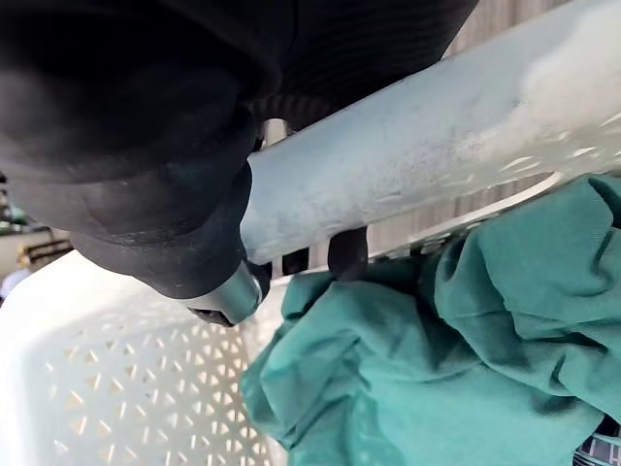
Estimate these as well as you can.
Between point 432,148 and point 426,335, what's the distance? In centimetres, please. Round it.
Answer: About 9 cm.
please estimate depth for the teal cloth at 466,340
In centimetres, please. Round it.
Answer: About 12 cm.
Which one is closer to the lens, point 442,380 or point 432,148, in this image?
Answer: Point 432,148.
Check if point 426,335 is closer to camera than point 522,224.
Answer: Nope.
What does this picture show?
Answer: A black robotic gripper is at the rim of a white plastic basket that has teal fabric in it.
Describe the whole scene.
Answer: A black gripper with a metallic part reaches in from the top left and is at the scuffed rim of a white perforated basket. Crumpled teal fabric lies in the basket at the lower right. A greyish wood-look floor shows beyond the rim, and there is blurry clutter at the far left.
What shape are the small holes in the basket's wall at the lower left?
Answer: Roughly triangular
